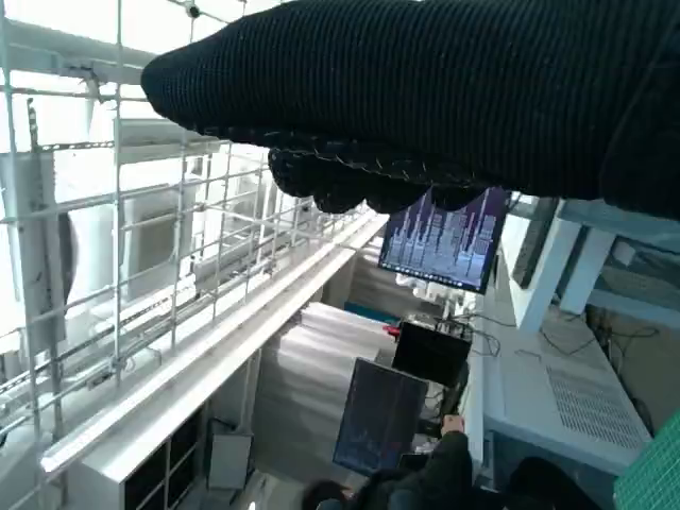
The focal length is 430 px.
In this image, the depth of the surface at (315, 46) is roughly 64 mm.
The picture puts the surface at (240, 44) at a depth of 70 mm.
In camera coordinates, the surface at (386, 135) has a depth of 65 mm.
